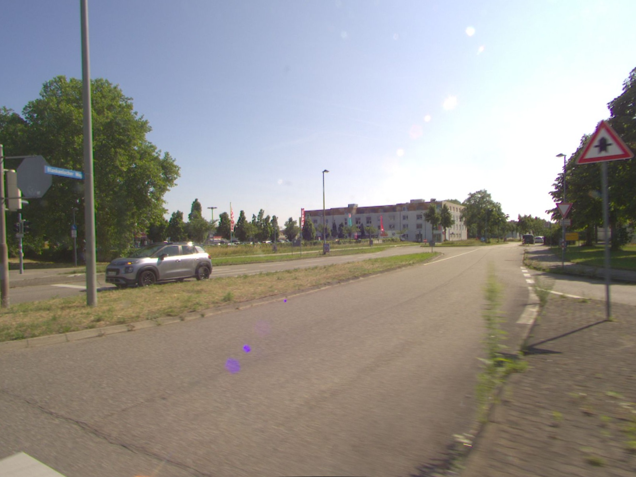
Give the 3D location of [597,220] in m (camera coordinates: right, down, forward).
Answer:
(23.95, -1.50, 33.32)

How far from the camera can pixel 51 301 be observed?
9877 millimetres

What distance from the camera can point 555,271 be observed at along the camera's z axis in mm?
18828

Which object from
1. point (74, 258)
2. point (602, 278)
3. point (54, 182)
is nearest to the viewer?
point (54, 182)

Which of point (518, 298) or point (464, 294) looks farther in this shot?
point (464, 294)

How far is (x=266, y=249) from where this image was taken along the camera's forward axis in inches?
2128

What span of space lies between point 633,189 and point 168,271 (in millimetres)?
25519

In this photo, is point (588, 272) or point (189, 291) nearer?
point (189, 291)

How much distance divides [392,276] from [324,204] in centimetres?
2521

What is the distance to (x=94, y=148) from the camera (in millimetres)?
9121

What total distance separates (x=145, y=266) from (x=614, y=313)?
44.8 feet

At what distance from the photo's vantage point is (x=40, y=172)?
28.5 feet

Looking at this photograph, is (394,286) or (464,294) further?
(394,286)

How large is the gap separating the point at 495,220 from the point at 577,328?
72.4 m

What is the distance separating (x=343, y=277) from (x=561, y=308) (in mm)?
8482

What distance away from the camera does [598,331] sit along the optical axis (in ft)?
20.7

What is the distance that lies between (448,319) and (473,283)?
725 centimetres

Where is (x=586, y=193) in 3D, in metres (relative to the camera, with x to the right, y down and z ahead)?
(22.16, -3.59, 32.13)

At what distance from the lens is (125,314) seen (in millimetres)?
7933

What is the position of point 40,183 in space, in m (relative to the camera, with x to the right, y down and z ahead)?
(-6.17, -1.17, 8.75)

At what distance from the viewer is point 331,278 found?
49.6 ft

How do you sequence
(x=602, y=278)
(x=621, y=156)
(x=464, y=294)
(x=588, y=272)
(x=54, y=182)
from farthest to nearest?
(x=588, y=272)
(x=602, y=278)
(x=464, y=294)
(x=54, y=182)
(x=621, y=156)

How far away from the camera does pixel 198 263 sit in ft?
52.8
